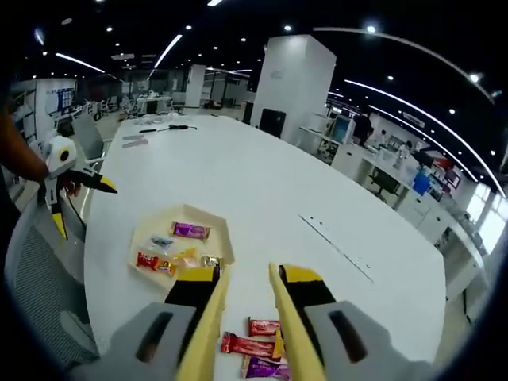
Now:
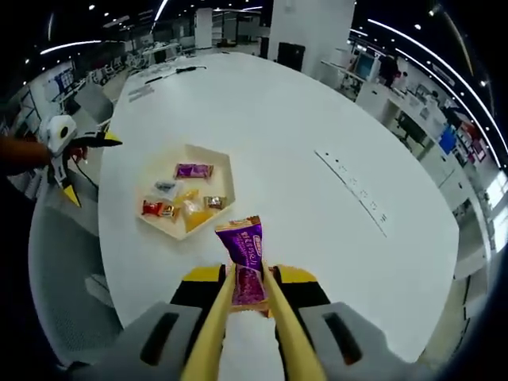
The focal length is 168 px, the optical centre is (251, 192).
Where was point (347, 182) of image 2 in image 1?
[331, 241]
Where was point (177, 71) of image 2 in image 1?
[170, 127]
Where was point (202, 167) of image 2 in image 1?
[199, 228]
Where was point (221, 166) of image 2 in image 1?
[217, 228]
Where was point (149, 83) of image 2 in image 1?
[143, 133]
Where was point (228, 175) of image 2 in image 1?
[225, 238]
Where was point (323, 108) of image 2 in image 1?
[305, 175]
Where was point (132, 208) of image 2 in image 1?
[125, 257]
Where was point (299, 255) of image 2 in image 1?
hidden
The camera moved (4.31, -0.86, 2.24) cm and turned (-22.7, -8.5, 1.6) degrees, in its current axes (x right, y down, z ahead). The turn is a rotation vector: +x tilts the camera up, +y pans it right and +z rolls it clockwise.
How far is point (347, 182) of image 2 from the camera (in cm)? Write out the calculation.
Match in image 1: (331, 241)
Lens distortion: too large to triangulate
Depth by eye: about 37.1 cm
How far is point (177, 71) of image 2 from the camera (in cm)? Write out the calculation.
Match in image 1: (170, 127)
Lens distortion: too large to triangulate
Depth by eye: about 81.8 cm
